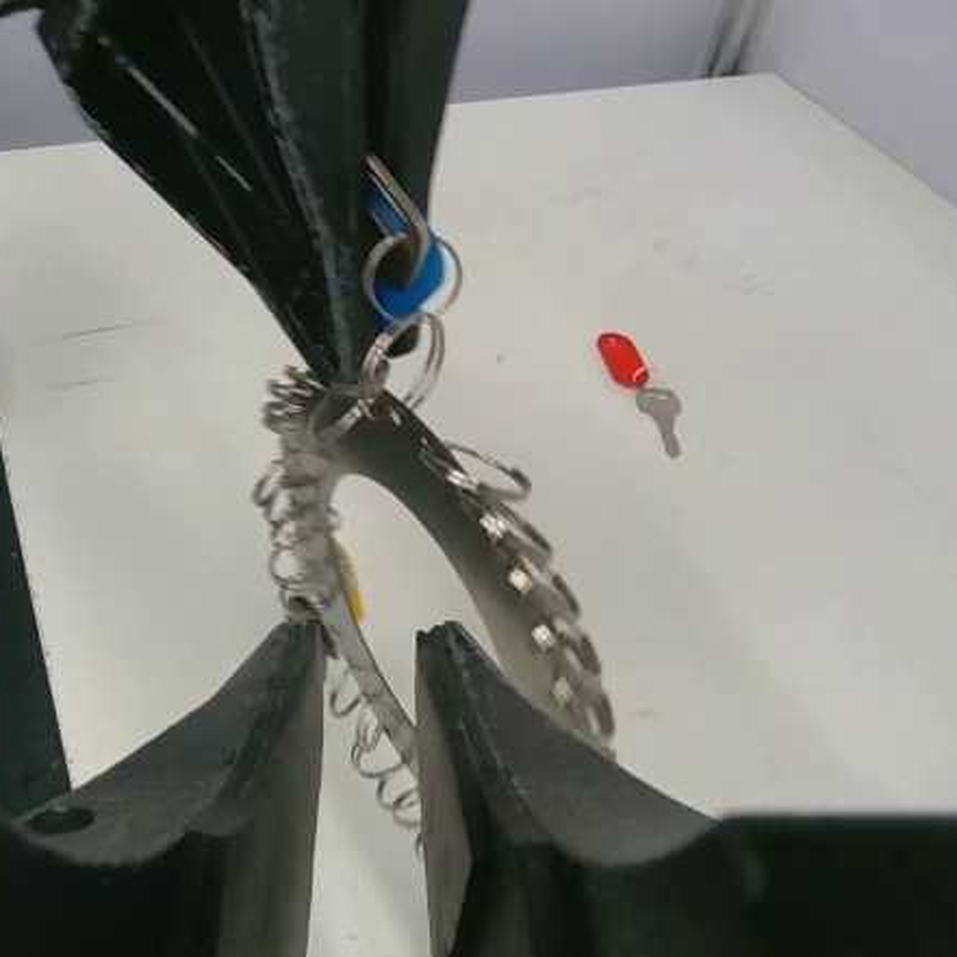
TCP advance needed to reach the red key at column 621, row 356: 33.8 cm
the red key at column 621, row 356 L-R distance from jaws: Right 14.2 cm
